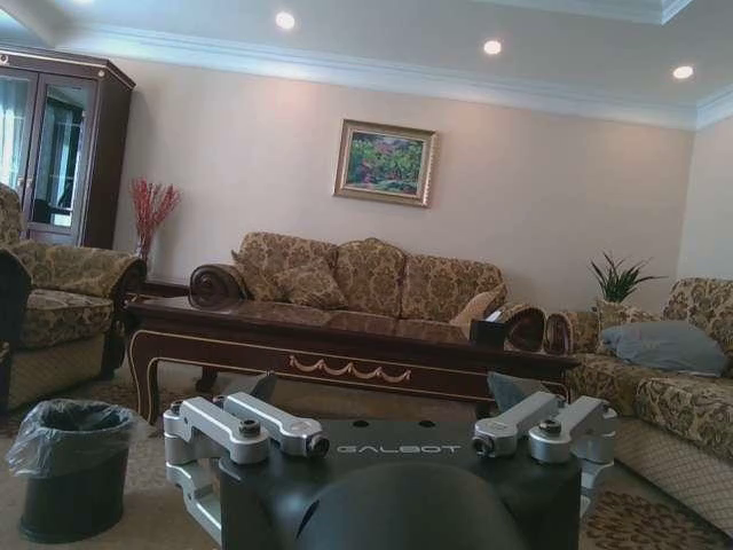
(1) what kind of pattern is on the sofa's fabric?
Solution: a floral, leafy pattern
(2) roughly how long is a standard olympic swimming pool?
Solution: 50 meters
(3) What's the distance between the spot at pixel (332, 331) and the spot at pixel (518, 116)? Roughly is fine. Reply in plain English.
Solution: ~10 ft
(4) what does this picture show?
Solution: a living room with patterned sofas, a dark wooden coffee table, a framed painting and a lined trash bin, seen from behind a black and silver robot gripper.
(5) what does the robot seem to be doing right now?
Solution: it isn't holding anything visible and seems to be just facing the living room, so no clear task is going on.
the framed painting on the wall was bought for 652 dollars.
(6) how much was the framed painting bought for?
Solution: 652 dollars
